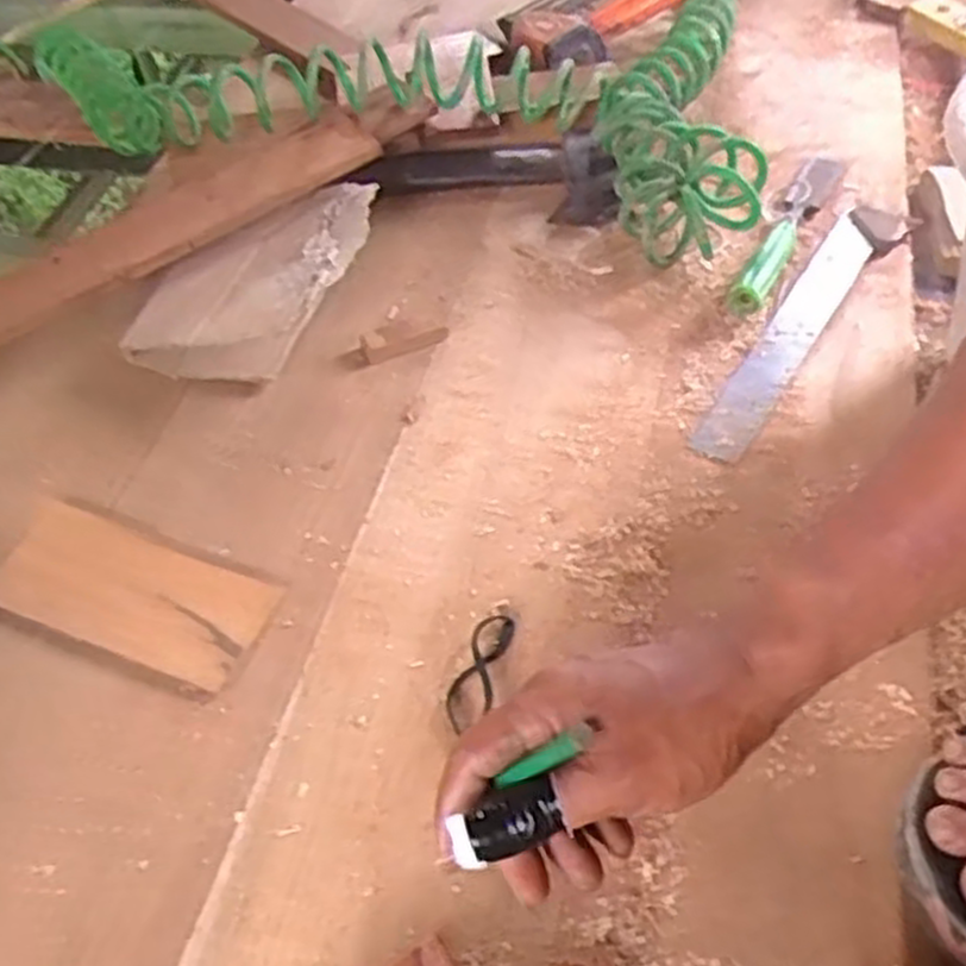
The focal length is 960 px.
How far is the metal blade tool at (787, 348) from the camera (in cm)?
71.8
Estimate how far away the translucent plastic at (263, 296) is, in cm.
73.3
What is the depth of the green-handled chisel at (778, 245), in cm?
76.7
